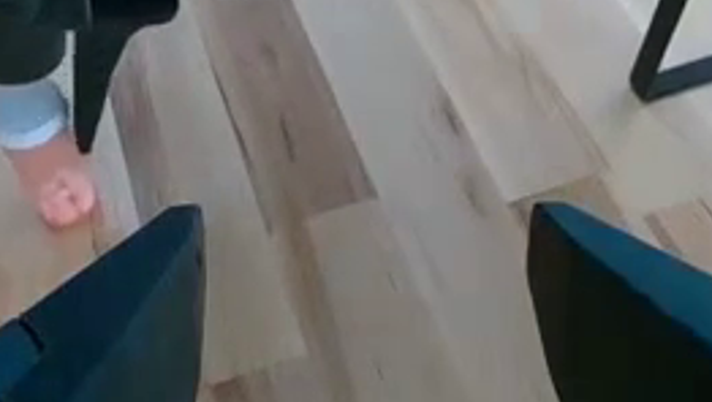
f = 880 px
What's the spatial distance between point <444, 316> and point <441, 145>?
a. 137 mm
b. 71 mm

b. 71 mm

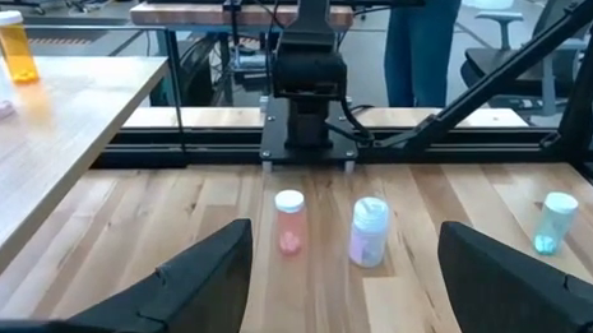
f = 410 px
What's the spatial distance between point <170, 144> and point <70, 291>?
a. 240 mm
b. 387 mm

a. 240 mm

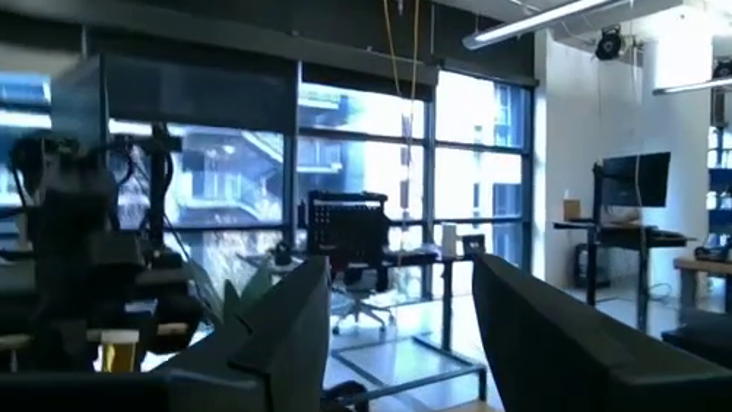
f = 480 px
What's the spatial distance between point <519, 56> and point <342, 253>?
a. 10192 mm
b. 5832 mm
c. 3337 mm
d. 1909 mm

c. 3337 mm

